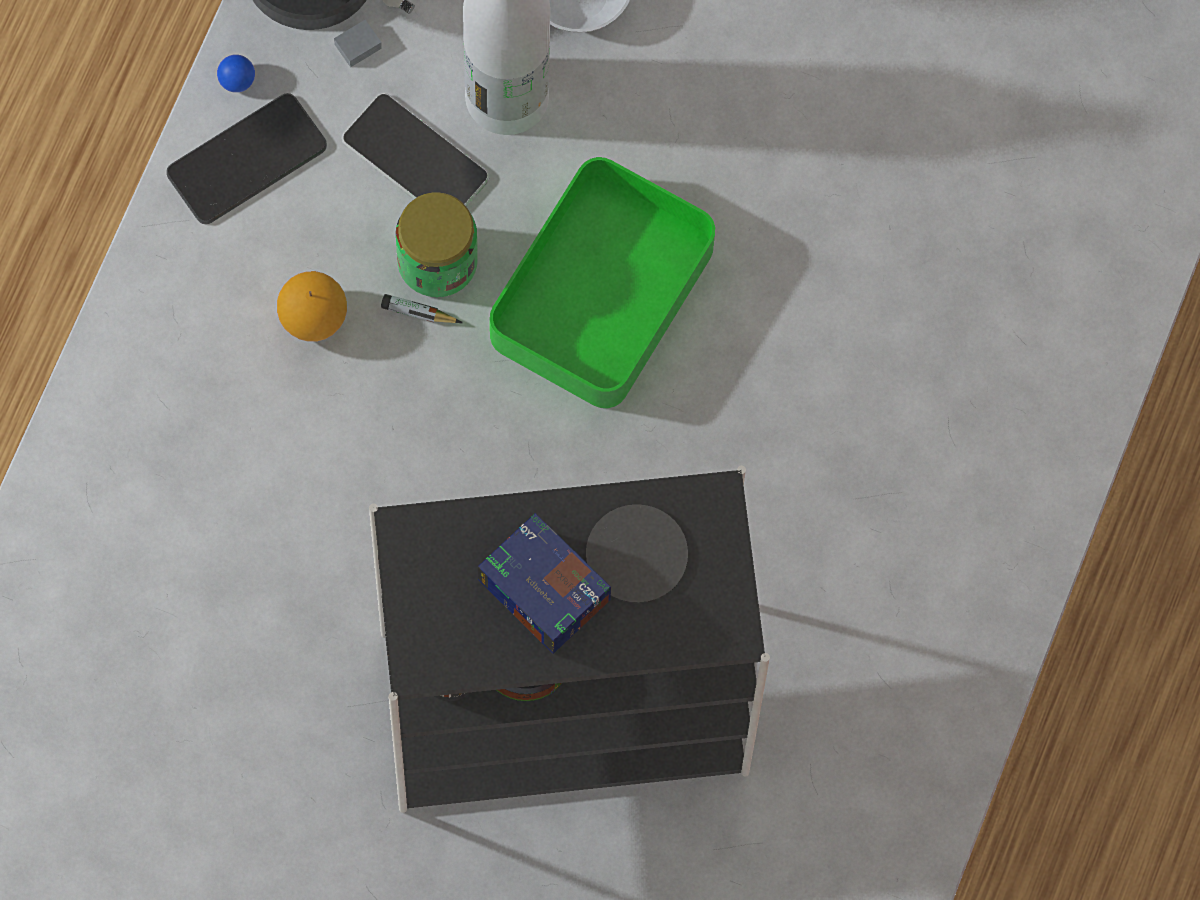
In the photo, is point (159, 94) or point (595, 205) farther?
point (159, 94)

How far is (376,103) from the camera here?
17.268ft

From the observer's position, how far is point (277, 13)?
5.27 metres

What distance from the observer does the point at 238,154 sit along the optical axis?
524.3 centimetres

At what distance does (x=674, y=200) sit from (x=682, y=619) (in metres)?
0.68

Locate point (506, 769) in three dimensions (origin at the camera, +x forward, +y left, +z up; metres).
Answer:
(5.039, 0.094, -0.320)

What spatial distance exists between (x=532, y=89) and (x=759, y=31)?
0.28 metres

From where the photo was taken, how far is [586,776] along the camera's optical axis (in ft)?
16.53

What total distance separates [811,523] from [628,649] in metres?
0.54

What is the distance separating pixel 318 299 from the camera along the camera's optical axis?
5.13m

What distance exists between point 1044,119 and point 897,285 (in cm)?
24.4

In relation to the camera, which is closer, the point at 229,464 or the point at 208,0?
the point at 229,464

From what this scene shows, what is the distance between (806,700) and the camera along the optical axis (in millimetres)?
5081

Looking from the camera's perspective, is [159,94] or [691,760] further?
[159,94]

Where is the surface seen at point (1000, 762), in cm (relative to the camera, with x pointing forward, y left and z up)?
(506.4, -40.3, -31.5)

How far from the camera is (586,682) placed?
477.9 cm

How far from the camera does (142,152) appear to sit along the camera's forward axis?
616.1 cm
